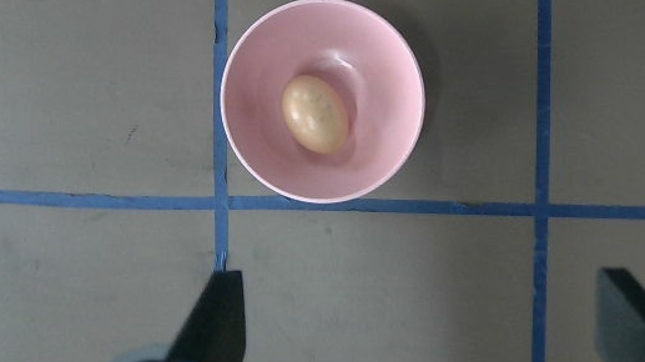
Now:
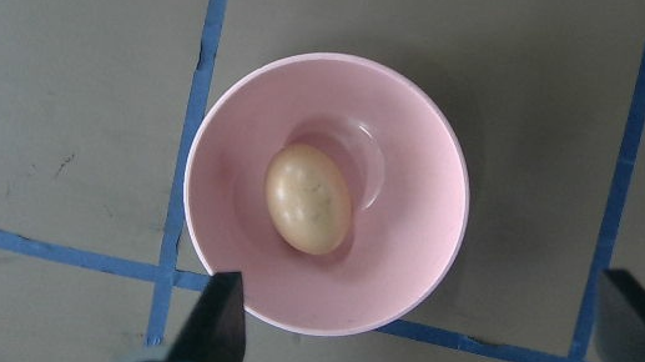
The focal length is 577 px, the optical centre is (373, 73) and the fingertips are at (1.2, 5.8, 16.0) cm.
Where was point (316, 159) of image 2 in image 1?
[314, 82]
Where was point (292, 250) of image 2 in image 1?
[311, 154]
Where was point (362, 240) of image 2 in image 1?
[361, 141]
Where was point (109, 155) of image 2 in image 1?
[162, 120]
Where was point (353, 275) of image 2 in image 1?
[357, 165]
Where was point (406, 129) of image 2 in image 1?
[374, 49]
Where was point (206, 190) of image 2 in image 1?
[239, 123]
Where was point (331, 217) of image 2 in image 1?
[334, 120]
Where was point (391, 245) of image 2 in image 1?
[381, 139]
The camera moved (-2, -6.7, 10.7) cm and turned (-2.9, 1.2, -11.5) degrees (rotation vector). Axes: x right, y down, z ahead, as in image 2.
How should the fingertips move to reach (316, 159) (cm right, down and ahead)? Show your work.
Match in image 1: (314, 82)
Lens distortion: small
Corrected for the turn = (314, 82) rotated by (2.9, -1.2, 11.5) degrees = (304, 40)
Parallax in y = 40 - 159 = -119 px
Pixels from centre = 40 - 73 = -33 px
Depth = (focal length * move down - pixels from centre * move ahead) / parallax = (577 * (-6.7) - (-33) * 10.7) / (-119) = (-3865.9 - (-353.1)) / (-119) = -3512.8 / (-119) = 29.5 cm
Right of the camera = (x - centre x) * depth / focal length = (316 - 373) * 29.5 / 577 = -2.9 cm
Down from the camera = (y - centre y) * depth / focal length = (159 - 73) * 29.5 / 577 = 4.4 cm
From the fingertips = (right, down, depth) - fingertips = (-2.9, 4.4, 29.5) - (1.2, 5.8, 16.0) = (-4.1, -1.4, 13.5) cm
Between the fingers? no
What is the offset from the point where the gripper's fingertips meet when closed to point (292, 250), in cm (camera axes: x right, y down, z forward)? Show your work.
Match in image 1: (311, 154)
Lens distortion: small
Corrected for the turn = (311, 154) rotated by (2.9, -1.2, 11.5) degrees = (287, 110)
Parallax in y = 110 - 250 = -140 px
Pixels from centre = 110 - 73 = 37 px
Depth = (focal length * move down - pixels from centre * move ahead) / parallax = (577 * (-6.7) - 37 * 10.7) / (-140) = (-3865.9 - 395.9) / (-140) = -4261.8 / (-140) = 30.4 cm
Right of the camera = (x - centre x) * depth / focal length = (292 - 373) * 30.4 / 577 = -4.3 cm
Down from the camera = (y - centre y) * depth / focal length = (250 - 73) * 30.4 / 577 = 9.3 cm
From the fingertips = (right, down, depth) - fingertips = (-4.3, 9.3, 30.4) - (1.2, 5.8, 16.0) = (-5.5, 3.5, 14.4) cm
Between the fingers? no
